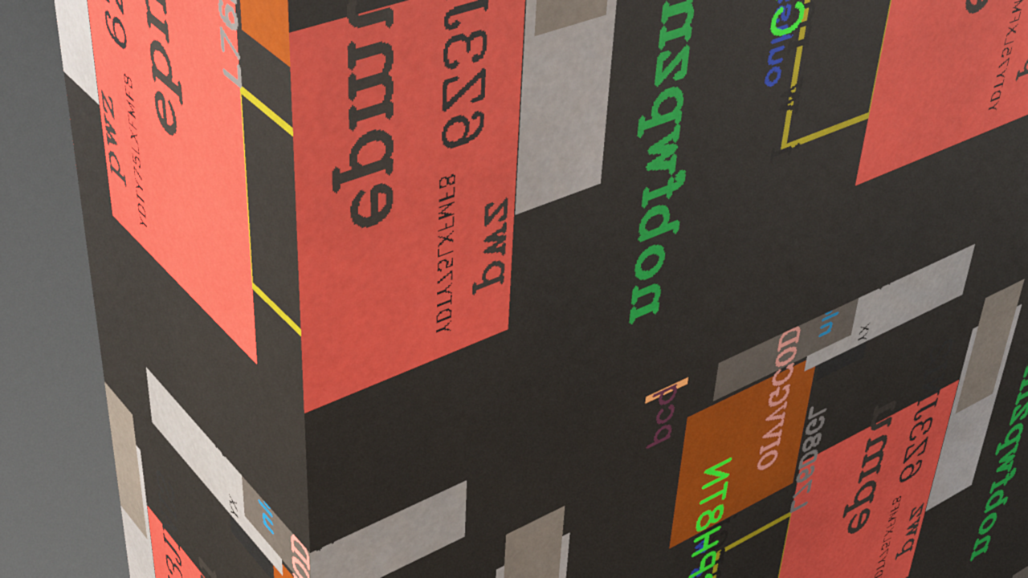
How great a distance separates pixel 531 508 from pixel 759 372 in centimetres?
3.7

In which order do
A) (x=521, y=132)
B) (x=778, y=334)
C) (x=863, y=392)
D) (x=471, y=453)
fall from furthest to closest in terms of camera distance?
(x=863, y=392), (x=778, y=334), (x=471, y=453), (x=521, y=132)

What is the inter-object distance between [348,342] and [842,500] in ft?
0.35

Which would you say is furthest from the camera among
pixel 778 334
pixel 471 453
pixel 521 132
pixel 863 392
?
pixel 863 392

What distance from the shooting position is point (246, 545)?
189mm

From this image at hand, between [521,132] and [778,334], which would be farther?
[778,334]

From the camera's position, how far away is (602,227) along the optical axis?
17.6 cm

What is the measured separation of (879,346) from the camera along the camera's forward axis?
226mm

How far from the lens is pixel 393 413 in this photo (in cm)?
17.0

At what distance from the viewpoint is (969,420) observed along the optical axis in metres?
0.26

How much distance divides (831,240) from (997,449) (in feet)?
0.26

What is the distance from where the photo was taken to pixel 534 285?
0.17 metres

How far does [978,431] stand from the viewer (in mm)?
260

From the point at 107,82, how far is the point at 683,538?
0.320 ft

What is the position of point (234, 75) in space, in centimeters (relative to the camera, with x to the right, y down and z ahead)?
(-2.6, -2.0, 14.9)

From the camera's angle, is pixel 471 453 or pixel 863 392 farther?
pixel 863 392

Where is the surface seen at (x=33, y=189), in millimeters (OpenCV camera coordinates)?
(-140, -29, 472)

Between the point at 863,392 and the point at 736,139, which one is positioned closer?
the point at 736,139

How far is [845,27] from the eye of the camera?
0.606 feet

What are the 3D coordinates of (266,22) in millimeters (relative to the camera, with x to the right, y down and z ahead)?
(-22, -23, 140)

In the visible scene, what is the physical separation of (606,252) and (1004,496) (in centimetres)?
13.1

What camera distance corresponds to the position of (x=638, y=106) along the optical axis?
0.17m

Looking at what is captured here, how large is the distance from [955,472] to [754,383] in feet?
0.22
